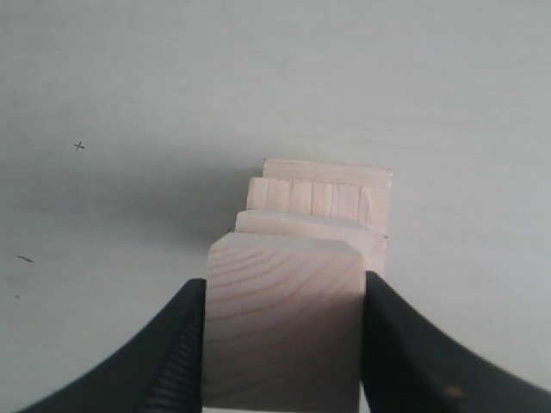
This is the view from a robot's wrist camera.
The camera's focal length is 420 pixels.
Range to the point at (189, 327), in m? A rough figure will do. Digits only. 0.10
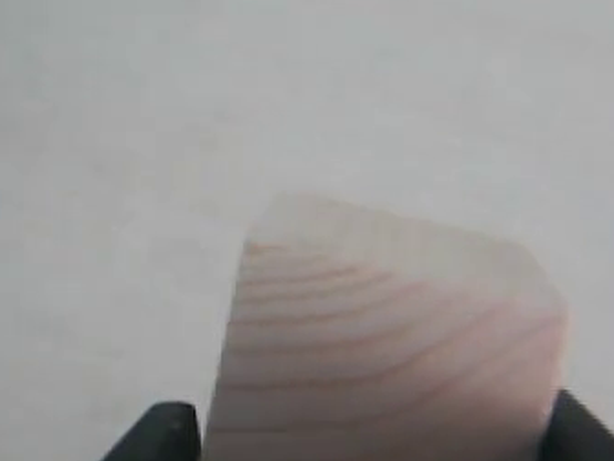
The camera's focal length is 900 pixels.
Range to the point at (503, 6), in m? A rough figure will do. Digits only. 0.26
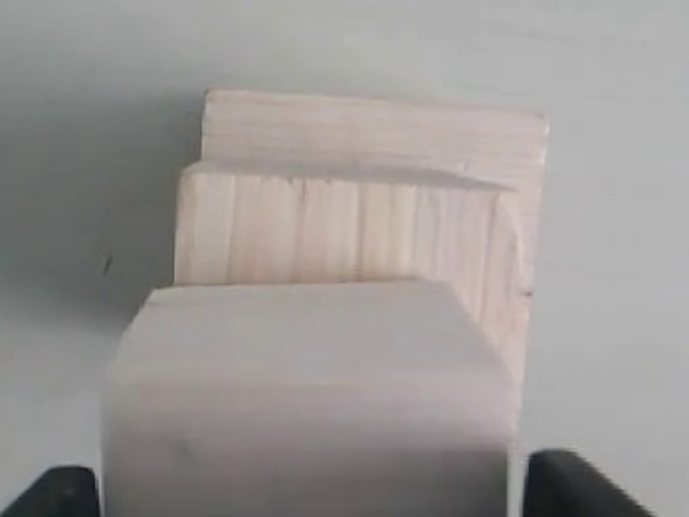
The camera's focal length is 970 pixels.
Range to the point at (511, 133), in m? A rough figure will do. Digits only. 0.23
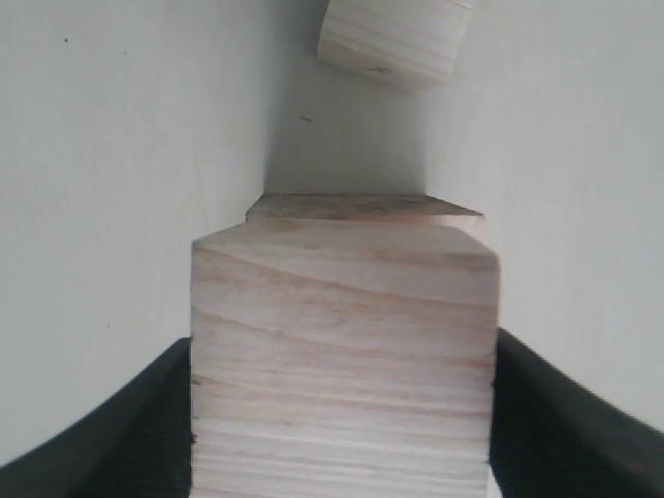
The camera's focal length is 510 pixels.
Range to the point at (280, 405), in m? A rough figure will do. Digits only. 0.11
